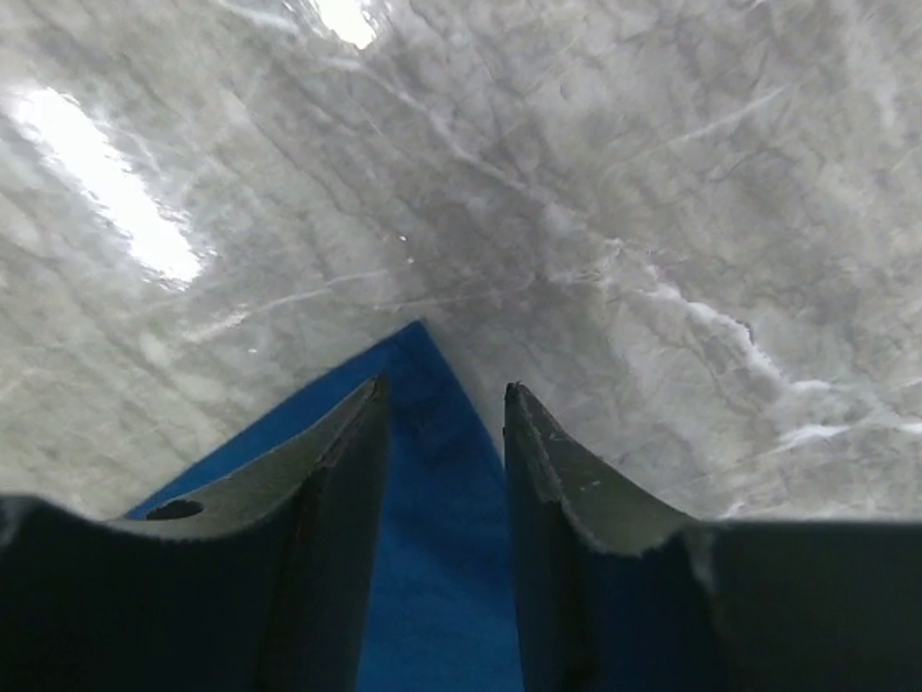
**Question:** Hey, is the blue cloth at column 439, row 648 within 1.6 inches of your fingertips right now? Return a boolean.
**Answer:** False

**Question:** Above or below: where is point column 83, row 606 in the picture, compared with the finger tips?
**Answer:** Below

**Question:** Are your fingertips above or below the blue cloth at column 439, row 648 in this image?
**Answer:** Above

